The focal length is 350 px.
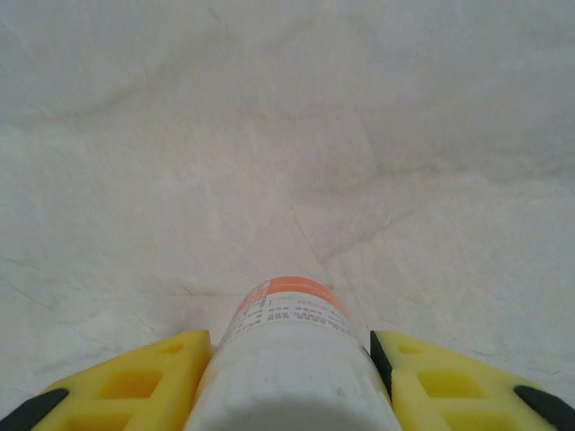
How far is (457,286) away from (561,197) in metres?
0.079

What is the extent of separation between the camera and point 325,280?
22.9cm

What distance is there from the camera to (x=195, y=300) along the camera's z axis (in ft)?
0.801

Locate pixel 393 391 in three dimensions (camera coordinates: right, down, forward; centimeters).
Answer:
(2.2, 3.5, 7.0)

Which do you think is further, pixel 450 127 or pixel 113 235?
pixel 113 235

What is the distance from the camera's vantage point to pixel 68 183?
10.33 inches

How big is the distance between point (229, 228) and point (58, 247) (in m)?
0.135

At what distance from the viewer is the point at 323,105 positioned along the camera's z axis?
0.755 feet

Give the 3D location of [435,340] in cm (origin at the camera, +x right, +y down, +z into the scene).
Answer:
(9.4, 7.7, 21.7)

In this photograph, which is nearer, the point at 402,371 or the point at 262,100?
the point at 402,371

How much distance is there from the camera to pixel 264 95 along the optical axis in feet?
0.778

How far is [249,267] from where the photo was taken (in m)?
0.238

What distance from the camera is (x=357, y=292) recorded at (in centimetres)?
22.5

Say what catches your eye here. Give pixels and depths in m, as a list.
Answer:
- white bottle (287, 314): 0.088 m

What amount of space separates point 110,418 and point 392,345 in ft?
0.192

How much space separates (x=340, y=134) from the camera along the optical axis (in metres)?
0.228

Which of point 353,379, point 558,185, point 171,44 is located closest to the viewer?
point 353,379

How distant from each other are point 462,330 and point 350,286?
0.235 feet
